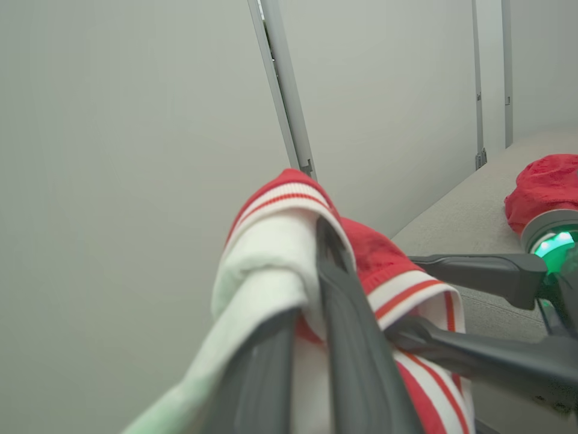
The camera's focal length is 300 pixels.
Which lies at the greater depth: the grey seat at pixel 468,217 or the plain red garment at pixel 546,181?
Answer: the grey seat
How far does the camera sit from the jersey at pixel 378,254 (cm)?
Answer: roughly 12.9 centimeters
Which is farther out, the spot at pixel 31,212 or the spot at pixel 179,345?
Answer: the spot at pixel 179,345
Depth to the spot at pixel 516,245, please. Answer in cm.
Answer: roughly 43.2 centimeters
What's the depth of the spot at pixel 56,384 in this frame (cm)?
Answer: roughly 52.3 centimeters
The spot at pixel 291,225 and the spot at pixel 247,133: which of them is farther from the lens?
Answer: the spot at pixel 247,133
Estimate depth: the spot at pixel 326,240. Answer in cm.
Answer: roughly 9.1 centimeters
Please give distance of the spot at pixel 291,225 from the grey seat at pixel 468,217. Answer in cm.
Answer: roughly 58.7 centimeters
